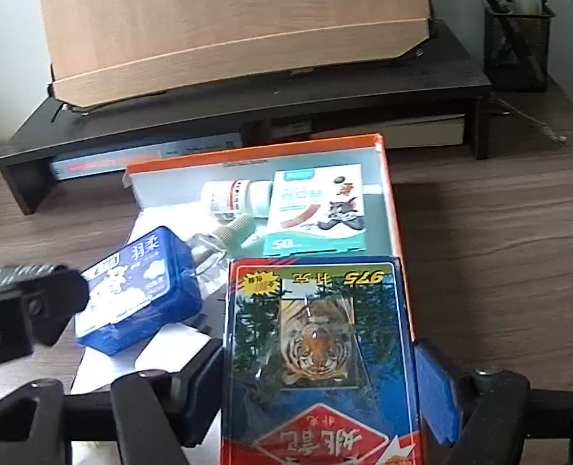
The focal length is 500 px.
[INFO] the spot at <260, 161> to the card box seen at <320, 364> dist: 12.1 inches
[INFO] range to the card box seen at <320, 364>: 5.1 inches
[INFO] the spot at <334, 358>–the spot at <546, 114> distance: 18.2 inches
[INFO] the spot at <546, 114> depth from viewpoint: 18.6 inches
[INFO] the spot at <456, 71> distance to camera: 16.1 inches
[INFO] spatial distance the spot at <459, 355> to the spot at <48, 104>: 20.4 inches
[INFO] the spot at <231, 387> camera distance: 5.0 inches
